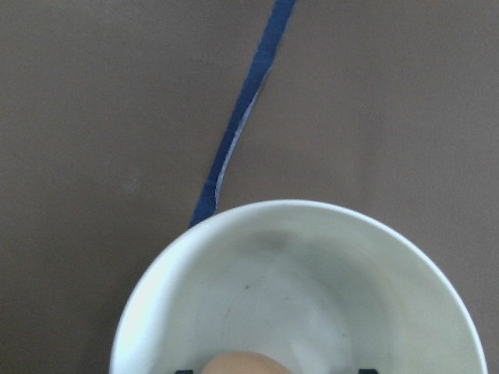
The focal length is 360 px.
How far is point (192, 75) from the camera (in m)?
0.181
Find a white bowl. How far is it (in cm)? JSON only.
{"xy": [296, 264], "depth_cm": 16.1}
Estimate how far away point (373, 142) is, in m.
0.169
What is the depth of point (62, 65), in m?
0.189
